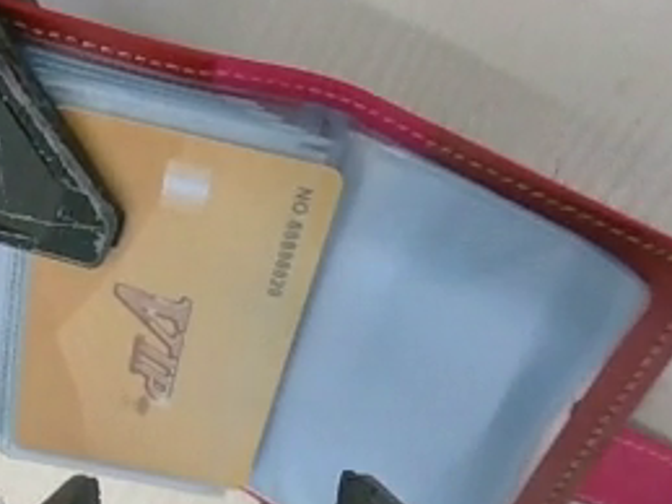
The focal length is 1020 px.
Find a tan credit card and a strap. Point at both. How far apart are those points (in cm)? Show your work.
Tan credit card: pixel (156, 352), depth: about 20.3 cm
Strap: pixel (647, 481), depth: about 21.1 cm
Difference across the image: about 10.5 cm
Depth difference = 21.1 - 20.3 = 0.8 cm
Straight-line distance = sqrt(difference across the image^2 + depth difference^2) = sqrt(10.5^2 + 0.8^2) = 10.5 cm
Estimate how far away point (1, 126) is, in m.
0.170
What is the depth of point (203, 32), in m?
0.249
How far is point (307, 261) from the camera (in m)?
0.190
